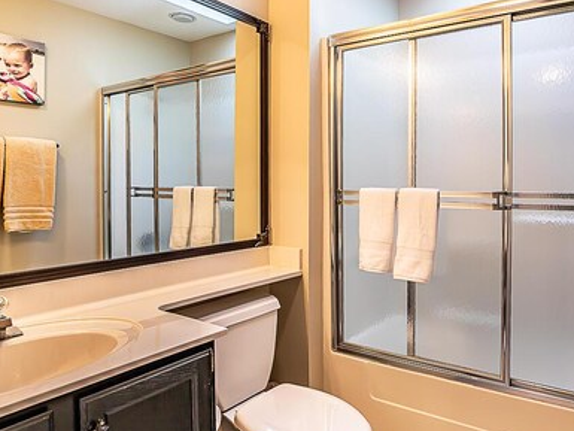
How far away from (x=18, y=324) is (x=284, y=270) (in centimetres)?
104

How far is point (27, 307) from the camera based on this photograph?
4.87ft

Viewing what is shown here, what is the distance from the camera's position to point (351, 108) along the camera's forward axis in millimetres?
2200

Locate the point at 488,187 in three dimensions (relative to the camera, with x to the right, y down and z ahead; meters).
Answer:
(0.92, -0.13, 1.98)

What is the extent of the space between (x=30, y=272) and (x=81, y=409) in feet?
1.87

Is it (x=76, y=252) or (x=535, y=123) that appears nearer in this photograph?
(x=76, y=252)

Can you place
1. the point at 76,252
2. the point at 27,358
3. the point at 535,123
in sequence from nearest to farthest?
the point at 27,358, the point at 76,252, the point at 535,123

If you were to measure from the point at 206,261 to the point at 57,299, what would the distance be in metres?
0.59

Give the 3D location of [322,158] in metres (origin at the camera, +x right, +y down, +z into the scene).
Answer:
(0.18, -0.28, 2.20)

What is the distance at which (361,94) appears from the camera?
2219 millimetres

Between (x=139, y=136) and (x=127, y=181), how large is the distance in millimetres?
170

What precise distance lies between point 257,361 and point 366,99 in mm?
1315

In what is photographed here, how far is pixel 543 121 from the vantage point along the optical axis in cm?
187

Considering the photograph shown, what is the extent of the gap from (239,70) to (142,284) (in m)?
1.01

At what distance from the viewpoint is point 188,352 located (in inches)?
50.9

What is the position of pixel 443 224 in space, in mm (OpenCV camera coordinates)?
(788, 44, 2202)

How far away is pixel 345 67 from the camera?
2157mm

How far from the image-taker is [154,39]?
5.81 ft

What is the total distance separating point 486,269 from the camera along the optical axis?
2.02 m

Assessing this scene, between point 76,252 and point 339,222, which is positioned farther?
point 339,222

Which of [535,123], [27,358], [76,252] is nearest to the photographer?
[27,358]

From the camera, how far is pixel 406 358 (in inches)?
79.9
